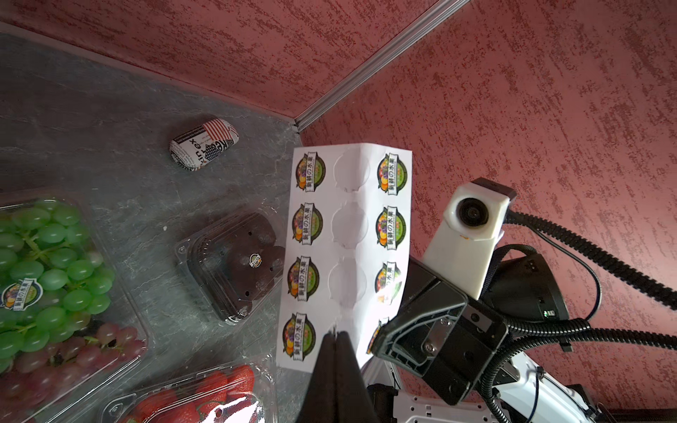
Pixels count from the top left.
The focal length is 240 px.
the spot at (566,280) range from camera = 567 mm
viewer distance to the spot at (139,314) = 327 mm
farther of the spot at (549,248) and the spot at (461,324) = The spot at (549,248)
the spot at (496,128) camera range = 607 mm
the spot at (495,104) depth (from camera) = 603 mm
